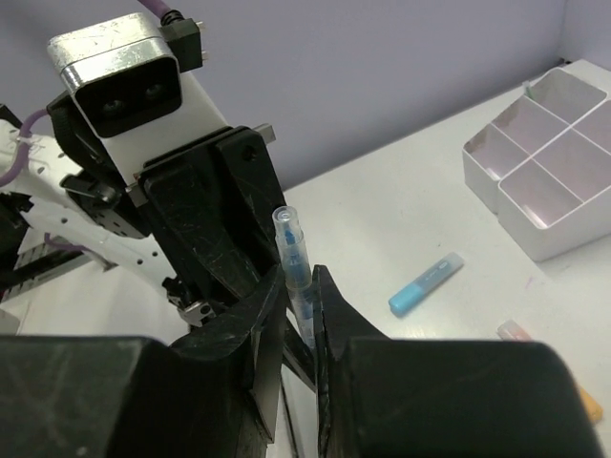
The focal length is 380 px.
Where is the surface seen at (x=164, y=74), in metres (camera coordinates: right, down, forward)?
(-0.062, -0.063, 0.154)

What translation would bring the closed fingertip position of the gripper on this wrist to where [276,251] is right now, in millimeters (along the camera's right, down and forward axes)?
(-12, -7, 34)

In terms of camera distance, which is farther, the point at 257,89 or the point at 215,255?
the point at 257,89

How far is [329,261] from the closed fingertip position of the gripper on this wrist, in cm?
44.5

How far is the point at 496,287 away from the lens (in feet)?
1.561

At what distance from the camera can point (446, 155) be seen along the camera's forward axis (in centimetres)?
65.9

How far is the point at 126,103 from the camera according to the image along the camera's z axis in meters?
0.155

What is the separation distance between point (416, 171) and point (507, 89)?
314 mm

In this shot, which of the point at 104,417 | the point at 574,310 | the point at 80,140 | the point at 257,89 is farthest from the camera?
the point at 257,89

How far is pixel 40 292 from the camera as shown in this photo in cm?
79.4

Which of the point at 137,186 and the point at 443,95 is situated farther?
the point at 443,95

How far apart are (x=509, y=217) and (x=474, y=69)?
14.83 inches

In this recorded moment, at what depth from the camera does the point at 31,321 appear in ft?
2.438

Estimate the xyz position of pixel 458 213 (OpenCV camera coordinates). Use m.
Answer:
(0.221, -0.020, 0.570)

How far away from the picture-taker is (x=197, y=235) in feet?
0.565

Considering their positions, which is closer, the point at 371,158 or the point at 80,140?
the point at 80,140

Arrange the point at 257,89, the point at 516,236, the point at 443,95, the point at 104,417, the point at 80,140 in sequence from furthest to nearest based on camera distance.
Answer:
the point at 443,95 > the point at 257,89 > the point at 516,236 > the point at 80,140 > the point at 104,417

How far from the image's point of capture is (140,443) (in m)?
0.034

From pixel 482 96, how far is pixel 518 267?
17.31 inches

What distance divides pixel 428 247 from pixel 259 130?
0.415 metres

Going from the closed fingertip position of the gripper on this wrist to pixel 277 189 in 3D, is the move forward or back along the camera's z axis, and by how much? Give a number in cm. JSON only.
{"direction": "forward", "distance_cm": 3.8}

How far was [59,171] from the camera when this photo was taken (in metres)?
0.328

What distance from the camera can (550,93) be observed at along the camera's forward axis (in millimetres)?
513

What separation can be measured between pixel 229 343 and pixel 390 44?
68.5cm

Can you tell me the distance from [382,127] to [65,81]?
677 mm

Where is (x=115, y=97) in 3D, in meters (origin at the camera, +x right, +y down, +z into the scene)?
(-0.080, -0.052, 0.149)

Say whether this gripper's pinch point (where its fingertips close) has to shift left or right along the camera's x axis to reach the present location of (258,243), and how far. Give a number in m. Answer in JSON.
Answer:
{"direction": "left", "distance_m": 0.022}
